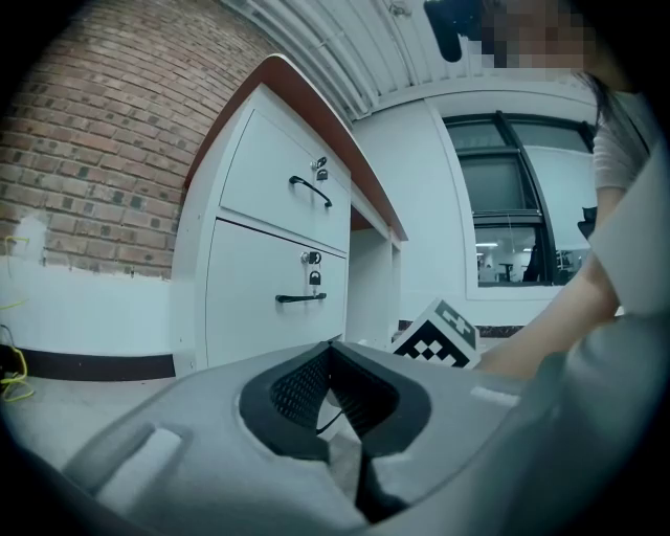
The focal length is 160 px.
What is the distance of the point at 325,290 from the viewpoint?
31.6 cm

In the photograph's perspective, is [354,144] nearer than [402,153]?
Yes

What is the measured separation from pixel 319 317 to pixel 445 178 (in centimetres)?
166.4

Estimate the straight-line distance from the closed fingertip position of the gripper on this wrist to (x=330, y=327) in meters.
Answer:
0.234

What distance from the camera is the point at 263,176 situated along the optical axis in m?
0.196

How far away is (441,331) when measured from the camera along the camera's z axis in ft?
0.360

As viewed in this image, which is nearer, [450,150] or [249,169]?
[249,169]

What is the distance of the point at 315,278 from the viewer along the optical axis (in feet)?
0.819

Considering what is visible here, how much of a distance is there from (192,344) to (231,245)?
0.392ft

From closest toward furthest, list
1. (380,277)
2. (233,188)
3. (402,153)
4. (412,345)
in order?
1. (412,345)
2. (233,188)
3. (380,277)
4. (402,153)

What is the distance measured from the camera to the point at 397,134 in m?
1.463

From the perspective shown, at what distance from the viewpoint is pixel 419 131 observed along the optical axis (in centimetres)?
132.2

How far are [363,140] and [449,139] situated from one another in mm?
1028

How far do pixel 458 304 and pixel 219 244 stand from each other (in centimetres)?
147.4

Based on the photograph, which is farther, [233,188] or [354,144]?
[354,144]

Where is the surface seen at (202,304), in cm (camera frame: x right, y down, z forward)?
(-13.3, 4.0, 13.5)

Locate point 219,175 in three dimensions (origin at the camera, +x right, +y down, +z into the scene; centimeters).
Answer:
(-12.8, -10.4, 14.6)

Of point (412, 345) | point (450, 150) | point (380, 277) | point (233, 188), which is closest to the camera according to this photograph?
point (412, 345)

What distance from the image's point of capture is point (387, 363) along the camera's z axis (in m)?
0.075

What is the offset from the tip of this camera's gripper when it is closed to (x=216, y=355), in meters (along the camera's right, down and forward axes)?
(-0.136, 0.048, 0.030)

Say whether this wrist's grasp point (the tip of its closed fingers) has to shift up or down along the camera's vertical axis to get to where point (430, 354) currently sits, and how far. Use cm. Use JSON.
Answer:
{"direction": "down", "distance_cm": 2.1}

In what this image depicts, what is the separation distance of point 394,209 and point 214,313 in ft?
2.342

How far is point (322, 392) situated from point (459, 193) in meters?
1.688

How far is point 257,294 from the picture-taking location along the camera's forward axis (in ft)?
0.628

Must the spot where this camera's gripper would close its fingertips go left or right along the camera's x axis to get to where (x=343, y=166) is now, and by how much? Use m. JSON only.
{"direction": "right", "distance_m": 0.028}

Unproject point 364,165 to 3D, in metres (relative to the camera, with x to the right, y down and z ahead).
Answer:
(0.097, -0.285, 0.402)

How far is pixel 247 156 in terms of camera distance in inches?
6.79
